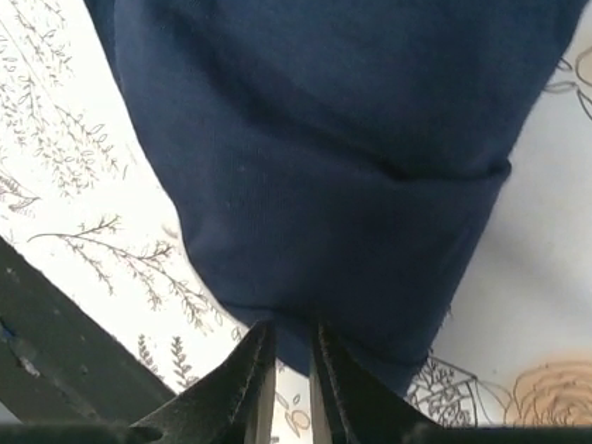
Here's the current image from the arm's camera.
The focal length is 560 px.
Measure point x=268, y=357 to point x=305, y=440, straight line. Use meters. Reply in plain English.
In the real scene, point x=268, y=357 and point x=305, y=440 are separated by 0.086 metres, point to point.
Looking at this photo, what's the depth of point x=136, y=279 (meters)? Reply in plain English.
Seen from the camera, point x=136, y=279 lies at a depth of 0.209 metres.
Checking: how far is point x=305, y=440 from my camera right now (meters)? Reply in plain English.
Looking through the camera, point x=305, y=440 is about 0.192 metres away.
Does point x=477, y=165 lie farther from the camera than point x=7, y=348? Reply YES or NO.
NO
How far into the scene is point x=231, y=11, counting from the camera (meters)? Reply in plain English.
From the lens, point x=231, y=11 is about 0.148 metres away.
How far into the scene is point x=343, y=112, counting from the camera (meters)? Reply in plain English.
Relative to the camera, point x=343, y=112 sits at a depth of 0.143 metres.
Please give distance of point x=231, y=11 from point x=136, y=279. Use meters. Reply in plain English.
Between point x=231, y=11 and point x=136, y=279, the distance is 0.107 metres.
